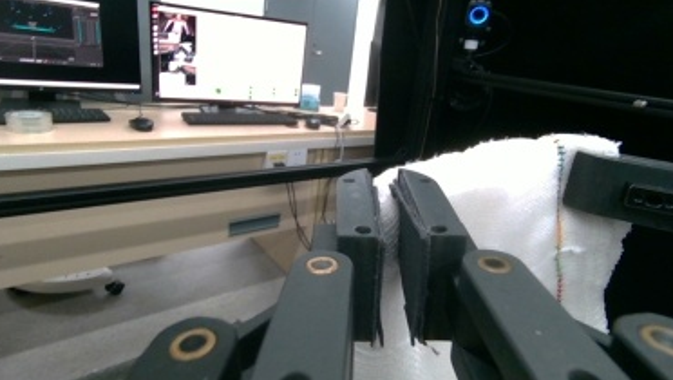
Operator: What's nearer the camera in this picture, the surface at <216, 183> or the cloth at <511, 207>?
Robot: That's the cloth at <511, 207>.
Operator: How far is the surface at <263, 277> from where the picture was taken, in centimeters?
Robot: 186 cm or so.
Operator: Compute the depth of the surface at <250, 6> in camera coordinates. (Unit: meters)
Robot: Maybe 3.83 m.
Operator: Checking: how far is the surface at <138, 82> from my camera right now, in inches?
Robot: 58 in from the camera.
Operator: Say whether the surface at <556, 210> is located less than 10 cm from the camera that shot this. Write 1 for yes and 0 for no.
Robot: 0
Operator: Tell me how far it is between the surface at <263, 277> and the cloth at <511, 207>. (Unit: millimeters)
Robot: 1794 mm
